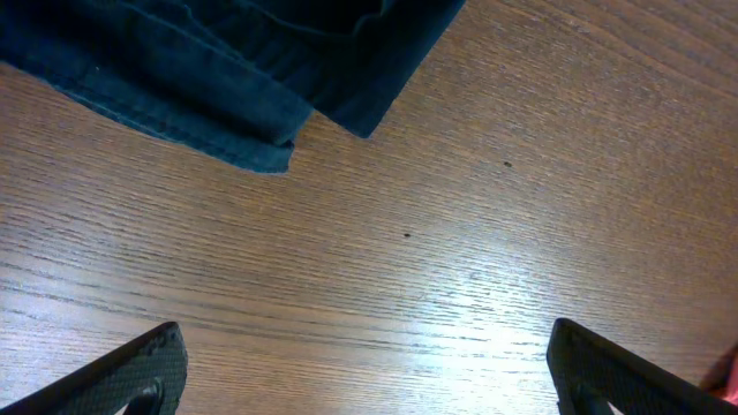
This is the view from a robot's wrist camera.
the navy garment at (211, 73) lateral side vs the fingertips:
Left
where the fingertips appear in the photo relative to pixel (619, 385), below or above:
Above
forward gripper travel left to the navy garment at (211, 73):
3.5 cm
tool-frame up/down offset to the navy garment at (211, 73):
Up by 6.1 cm
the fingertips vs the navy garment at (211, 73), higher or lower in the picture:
Lower
